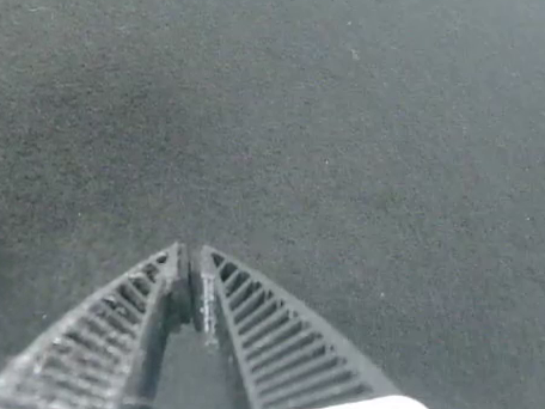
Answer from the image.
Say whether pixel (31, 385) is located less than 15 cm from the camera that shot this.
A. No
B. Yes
B
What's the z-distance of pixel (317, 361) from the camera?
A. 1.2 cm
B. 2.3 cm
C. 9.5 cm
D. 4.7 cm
C
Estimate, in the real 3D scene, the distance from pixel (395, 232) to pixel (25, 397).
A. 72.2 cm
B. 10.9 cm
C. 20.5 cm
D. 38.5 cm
C
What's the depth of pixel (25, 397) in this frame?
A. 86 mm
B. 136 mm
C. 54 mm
A
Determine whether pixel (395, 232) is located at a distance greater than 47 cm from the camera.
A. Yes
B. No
B
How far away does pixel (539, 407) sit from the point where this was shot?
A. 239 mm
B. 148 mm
A
